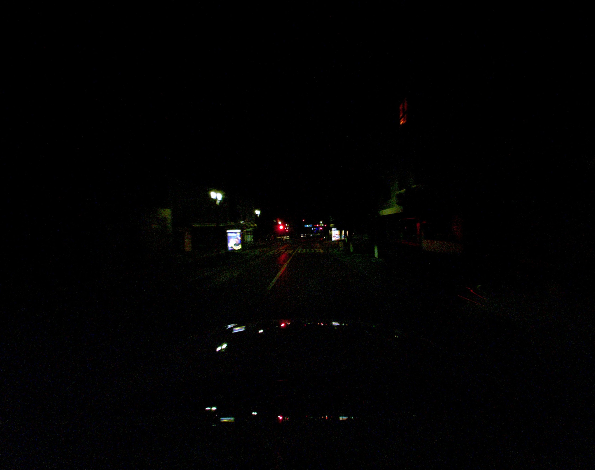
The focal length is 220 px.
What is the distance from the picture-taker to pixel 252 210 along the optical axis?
52.0 meters

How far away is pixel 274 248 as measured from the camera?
27.1 metres

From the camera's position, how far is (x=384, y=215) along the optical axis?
1929 cm

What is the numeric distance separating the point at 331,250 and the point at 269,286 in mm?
12082

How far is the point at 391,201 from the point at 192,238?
22.1 meters

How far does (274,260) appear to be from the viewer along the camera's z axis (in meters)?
14.1

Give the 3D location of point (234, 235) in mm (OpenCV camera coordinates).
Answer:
(-6145, 167, 20375)

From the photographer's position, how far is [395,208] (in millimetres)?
16424

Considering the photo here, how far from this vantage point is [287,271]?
940cm

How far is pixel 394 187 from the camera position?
64.3 feet

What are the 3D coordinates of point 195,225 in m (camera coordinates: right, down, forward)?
(-12.27, -0.91, 25.64)

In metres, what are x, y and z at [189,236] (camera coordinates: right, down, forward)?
(-12.66, 0.35, 25.14)

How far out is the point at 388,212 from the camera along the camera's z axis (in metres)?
18.1

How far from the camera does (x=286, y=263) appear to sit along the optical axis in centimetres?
1196
